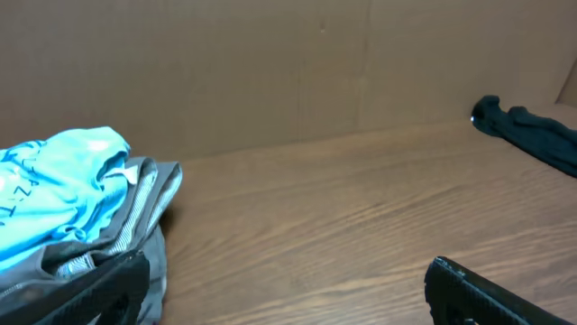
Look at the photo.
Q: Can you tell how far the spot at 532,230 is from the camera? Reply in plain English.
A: The spot at 532,230 lies at roughly 41.2 cm from the camera.
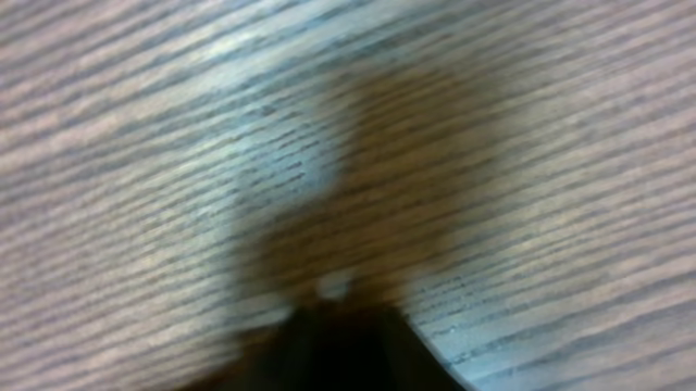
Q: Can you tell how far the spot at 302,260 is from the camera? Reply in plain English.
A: The spot at 302,260 lies at roughly 9.6 cm from the camera.
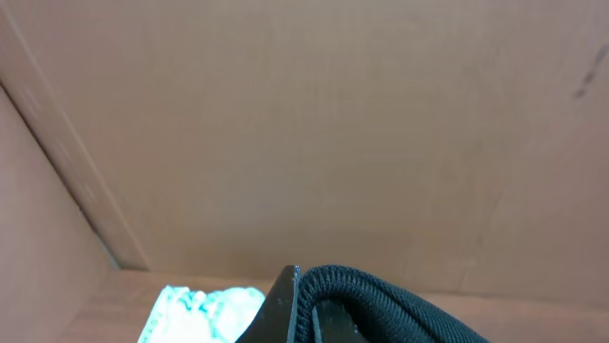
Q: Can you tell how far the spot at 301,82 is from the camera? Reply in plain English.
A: The spot at 301,82 lies at roughly 49.8 cm from the camera.
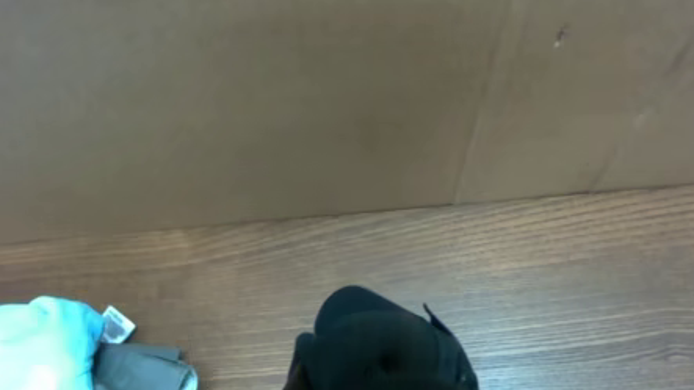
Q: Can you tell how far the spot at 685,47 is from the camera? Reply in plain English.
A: The spot at 685,47 lies at roughly 35.6 cm from the camera.
